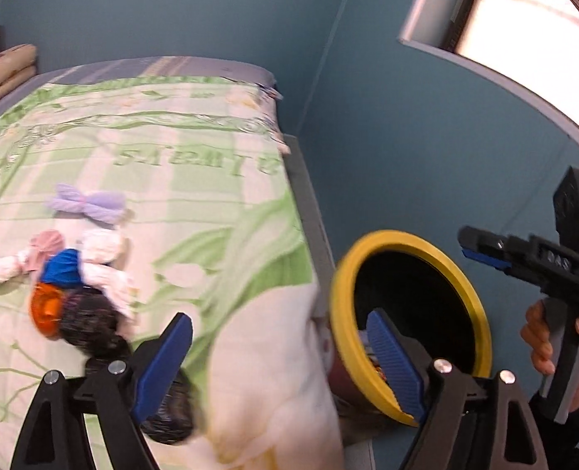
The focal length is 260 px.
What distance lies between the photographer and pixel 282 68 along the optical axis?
137.6cm

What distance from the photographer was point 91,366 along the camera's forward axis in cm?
16.5

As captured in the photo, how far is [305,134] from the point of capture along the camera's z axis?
1.577m

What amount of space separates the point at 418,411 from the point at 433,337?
15.39 inches

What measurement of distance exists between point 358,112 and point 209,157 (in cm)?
72.5

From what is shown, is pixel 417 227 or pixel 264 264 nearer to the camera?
pixel 264 264

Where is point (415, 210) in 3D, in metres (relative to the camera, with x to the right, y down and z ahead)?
(0.330, -0.067, 0.612)

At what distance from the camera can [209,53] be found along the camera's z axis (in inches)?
48.40

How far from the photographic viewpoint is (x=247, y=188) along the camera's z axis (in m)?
0.439

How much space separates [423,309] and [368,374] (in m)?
0.251

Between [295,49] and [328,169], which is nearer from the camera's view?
[328,169]

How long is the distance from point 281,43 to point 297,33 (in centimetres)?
11.9

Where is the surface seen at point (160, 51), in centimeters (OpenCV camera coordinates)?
(-78.1, -116.4, 113.7)

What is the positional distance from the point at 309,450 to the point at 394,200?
663 mm

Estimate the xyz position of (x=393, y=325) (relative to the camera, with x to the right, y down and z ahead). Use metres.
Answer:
(0.045, 0.038, 0.097)

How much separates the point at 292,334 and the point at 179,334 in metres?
0.204

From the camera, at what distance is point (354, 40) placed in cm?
95.9

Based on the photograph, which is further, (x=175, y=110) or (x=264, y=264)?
(x=175, y=110)

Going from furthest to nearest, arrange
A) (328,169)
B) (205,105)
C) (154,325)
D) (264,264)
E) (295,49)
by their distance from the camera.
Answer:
(295,49), (328,169), (205,105), (264,264), (154,325)

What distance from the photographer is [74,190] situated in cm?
29.0

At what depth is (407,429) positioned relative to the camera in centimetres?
47.0

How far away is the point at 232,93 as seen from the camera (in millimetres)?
685

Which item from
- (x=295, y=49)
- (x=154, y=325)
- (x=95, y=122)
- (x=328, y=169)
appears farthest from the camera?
(x=295, y=49)
